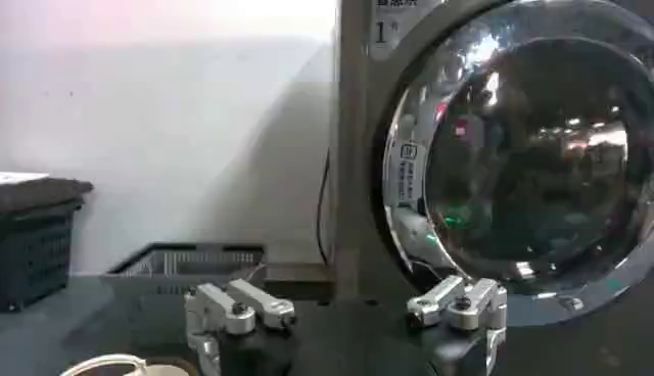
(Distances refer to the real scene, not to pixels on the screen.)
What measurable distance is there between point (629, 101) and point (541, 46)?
190 millimetres

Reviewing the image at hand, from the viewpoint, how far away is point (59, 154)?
4.422 ft

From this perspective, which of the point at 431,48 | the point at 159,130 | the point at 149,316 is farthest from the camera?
the point at 159,130

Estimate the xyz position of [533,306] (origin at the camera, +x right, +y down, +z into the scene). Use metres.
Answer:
(0.374, 0.206, 0.608)

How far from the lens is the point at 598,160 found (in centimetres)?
60.0

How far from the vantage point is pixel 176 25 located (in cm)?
126.0

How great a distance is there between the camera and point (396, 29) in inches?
21.62

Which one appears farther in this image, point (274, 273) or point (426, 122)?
point (274, 273)

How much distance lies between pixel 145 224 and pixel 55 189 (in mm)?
330

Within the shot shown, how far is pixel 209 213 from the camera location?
140.8cm

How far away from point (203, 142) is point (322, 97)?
507mm

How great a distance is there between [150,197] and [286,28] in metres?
0.87

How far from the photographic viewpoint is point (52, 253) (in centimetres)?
127.1

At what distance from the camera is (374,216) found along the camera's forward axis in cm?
59.7

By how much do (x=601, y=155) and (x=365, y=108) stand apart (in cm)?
43.3

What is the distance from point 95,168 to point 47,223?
0.868ft

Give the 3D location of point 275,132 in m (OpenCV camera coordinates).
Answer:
(-0.210, -0.240, 1.348)

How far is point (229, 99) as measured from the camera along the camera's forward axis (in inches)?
51.96

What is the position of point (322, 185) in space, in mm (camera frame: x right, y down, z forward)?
(-23, -29, 1392)

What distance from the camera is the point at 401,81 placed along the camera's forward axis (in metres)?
0.55

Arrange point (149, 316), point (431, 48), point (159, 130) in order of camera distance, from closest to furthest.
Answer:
point (431, 48), point (149, 316), point (159, 130)

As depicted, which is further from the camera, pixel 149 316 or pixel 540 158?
pixel 149 316

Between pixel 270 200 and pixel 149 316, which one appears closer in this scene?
pixel 149 316
